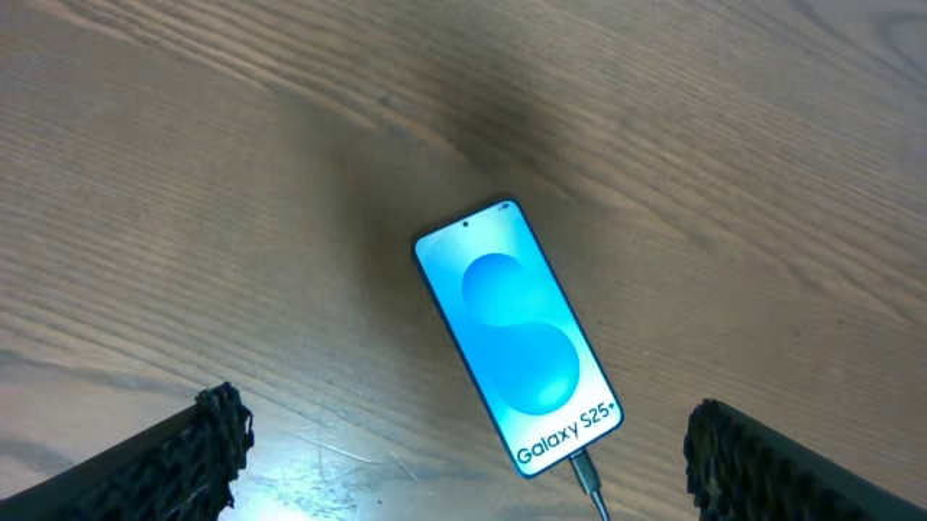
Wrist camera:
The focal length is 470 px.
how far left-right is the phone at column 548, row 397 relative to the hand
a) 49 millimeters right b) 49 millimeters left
a
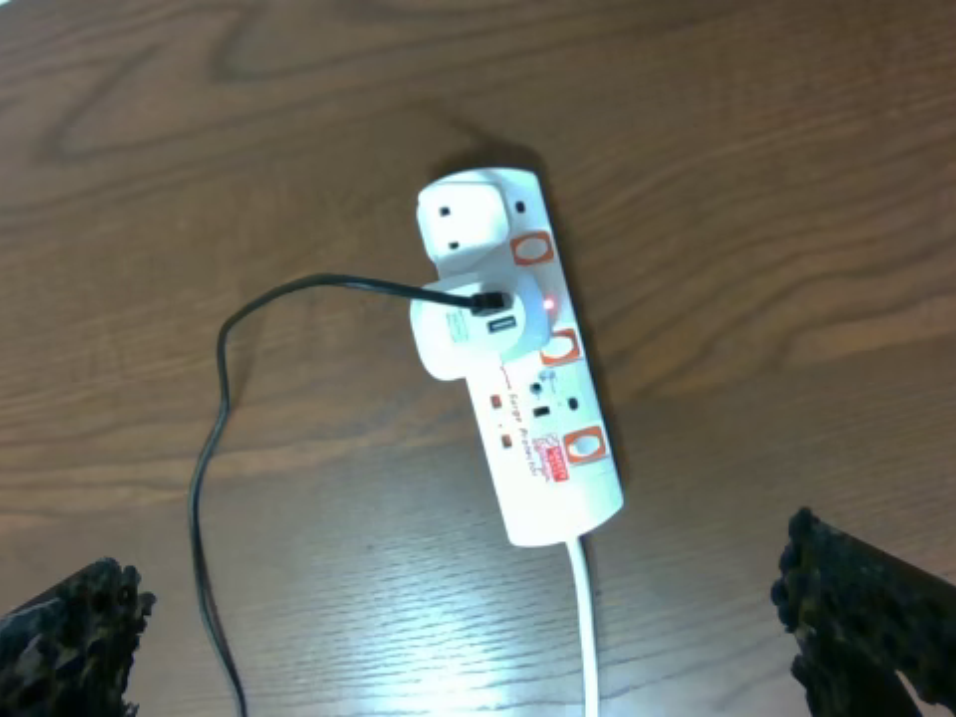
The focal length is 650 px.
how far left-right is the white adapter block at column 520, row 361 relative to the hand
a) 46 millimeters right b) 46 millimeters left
a
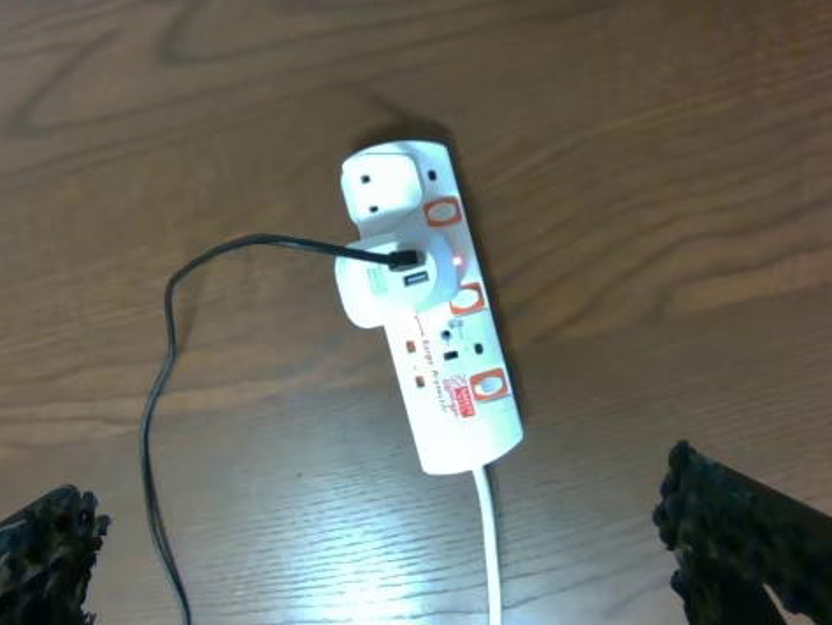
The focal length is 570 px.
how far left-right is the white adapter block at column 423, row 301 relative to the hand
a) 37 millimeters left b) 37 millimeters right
b
